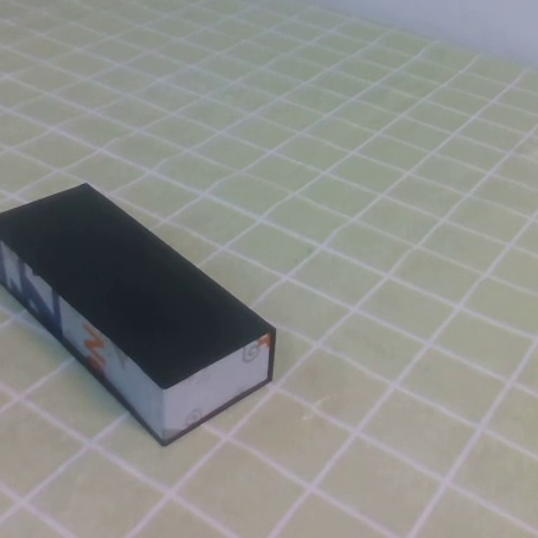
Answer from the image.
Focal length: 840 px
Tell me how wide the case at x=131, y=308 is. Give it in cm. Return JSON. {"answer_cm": 7.3}
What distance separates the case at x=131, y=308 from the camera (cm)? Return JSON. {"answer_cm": 41.9}
